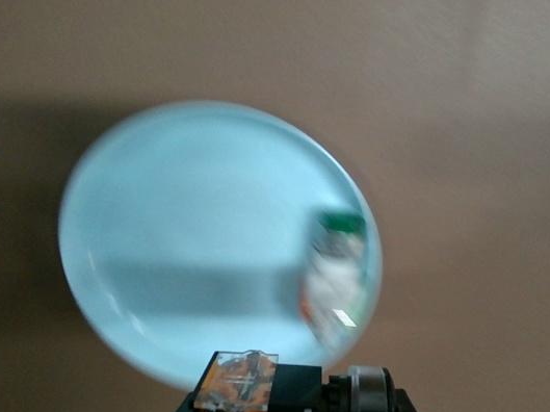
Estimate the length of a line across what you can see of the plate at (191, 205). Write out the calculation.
True span ≈ 18.6 cm
Edges: (63, 266), (371, 215)
Apparent span = √((371 − 63)² + (266 − 215)²) = 312 px
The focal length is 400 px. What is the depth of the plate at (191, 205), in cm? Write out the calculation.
Depth = focal length × true span ÷ apparent span = 400 × 18.6 ÷ 312 = 23.8 cm
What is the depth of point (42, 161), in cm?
22.8
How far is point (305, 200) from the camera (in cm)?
24.3
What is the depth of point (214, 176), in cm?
23.4
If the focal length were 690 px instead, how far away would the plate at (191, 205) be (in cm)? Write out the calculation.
Depth = focal length × true span ÷ apparent span = 690 × 18.6 ÷ 312 = 41.1 cm
